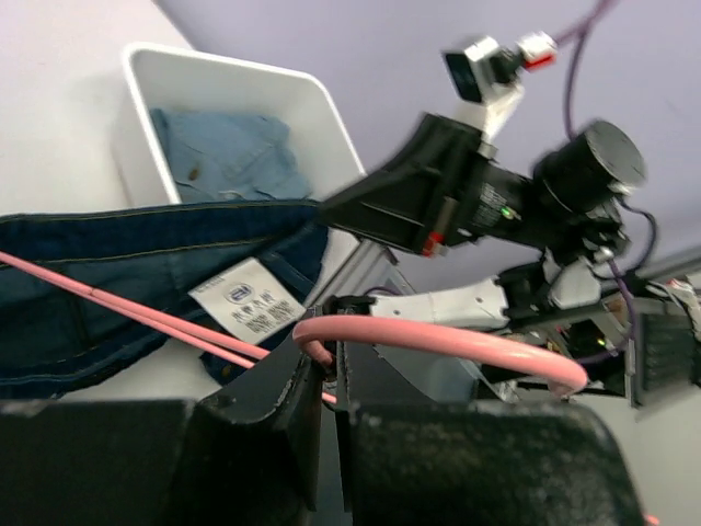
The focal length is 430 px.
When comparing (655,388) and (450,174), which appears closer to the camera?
(450,174)

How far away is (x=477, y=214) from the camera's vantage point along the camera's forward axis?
1.071ft

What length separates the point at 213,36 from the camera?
84.3 centimetres

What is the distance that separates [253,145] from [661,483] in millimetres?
2585

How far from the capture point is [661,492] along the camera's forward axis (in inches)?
82.86

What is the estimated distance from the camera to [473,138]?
299 millimetres

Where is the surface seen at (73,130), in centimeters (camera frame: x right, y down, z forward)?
(-39.1, -19.5, 60.7)

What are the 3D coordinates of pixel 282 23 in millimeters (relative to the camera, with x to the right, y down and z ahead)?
(-119, -439, 768)

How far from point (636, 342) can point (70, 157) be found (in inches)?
34.75

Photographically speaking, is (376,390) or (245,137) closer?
(376,390)

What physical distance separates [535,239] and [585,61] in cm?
41.8

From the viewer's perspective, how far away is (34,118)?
57.8 centimetres

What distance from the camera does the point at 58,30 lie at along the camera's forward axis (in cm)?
65.3

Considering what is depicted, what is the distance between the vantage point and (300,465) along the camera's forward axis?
0.224ft

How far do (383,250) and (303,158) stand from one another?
282 mm

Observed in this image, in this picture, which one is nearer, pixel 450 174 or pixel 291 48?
pixel 450 174

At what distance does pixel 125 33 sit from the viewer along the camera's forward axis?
28.88 inches

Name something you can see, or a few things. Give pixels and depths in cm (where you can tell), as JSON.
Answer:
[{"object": "pink wire hanger", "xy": [437, 340]}, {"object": "pale blue garment", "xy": [219, 153], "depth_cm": 61.4}]
